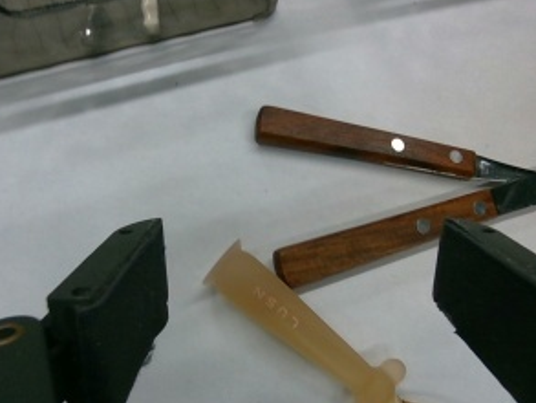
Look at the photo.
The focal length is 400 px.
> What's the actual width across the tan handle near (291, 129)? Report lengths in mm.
about 14 millimetres
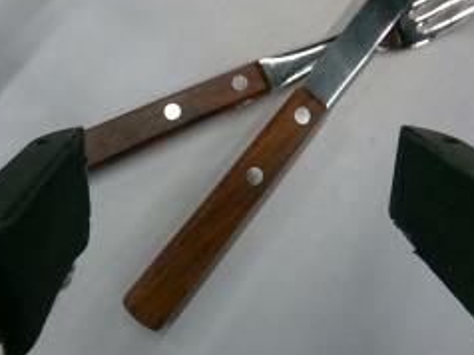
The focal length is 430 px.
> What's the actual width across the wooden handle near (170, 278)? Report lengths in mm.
about 14 millimetres
